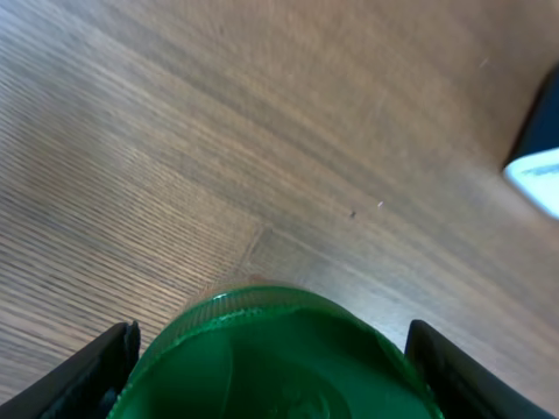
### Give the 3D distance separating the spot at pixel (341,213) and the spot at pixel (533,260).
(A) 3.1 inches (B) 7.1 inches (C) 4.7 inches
B

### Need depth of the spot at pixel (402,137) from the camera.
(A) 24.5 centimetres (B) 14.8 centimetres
A

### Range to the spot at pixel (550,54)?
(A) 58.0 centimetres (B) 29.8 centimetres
B

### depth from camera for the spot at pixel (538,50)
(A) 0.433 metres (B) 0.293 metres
B

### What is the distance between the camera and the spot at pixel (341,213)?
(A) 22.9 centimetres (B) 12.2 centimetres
A

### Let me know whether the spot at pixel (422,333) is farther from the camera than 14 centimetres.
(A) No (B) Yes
A

